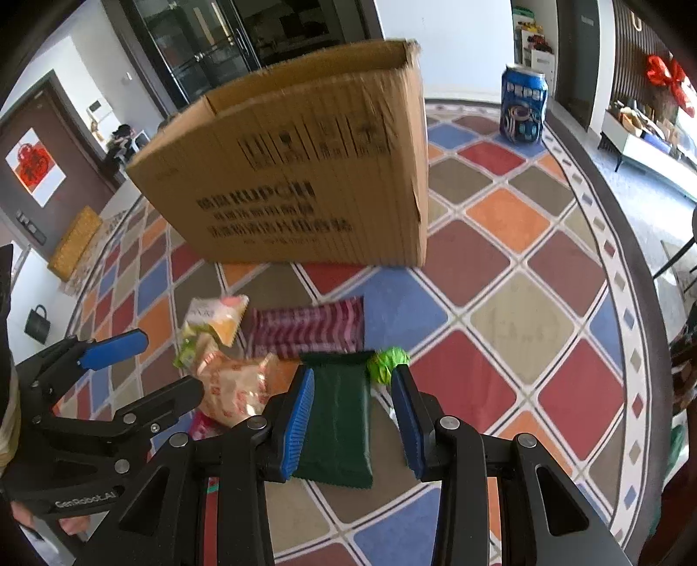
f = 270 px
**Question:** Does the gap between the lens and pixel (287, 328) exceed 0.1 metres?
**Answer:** yes

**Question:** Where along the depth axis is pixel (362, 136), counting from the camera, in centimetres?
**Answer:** ~10.8 centimetres

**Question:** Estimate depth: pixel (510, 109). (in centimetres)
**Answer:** ~22.7 centimetres

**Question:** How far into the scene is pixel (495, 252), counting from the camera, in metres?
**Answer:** ~0.197 metres

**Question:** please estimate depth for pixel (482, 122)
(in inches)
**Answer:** ~12.0 inches

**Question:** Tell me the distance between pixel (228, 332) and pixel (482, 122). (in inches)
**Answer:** ~16.9 inches

